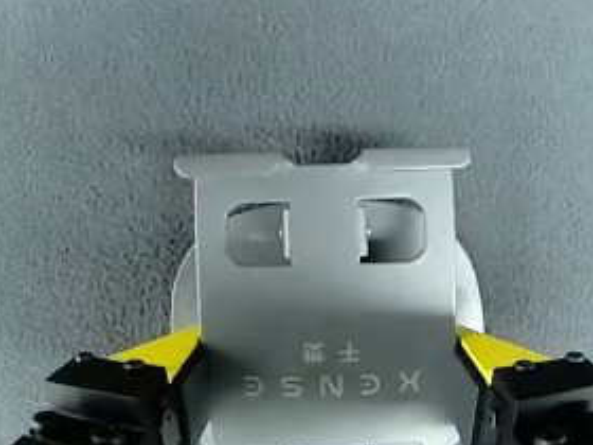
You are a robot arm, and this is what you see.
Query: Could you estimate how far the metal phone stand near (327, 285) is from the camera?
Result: 9.8 cm
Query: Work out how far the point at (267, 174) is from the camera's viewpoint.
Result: 9.9 cm
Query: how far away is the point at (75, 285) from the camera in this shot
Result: 11.9 cm
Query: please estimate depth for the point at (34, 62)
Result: 11.9 cm
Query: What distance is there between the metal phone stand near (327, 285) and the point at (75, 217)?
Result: 7.5 cm
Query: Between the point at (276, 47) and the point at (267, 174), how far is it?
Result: 3.9 cm
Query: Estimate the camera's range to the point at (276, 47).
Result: 11.4 cm
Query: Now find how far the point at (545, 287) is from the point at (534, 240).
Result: 1.4 cm
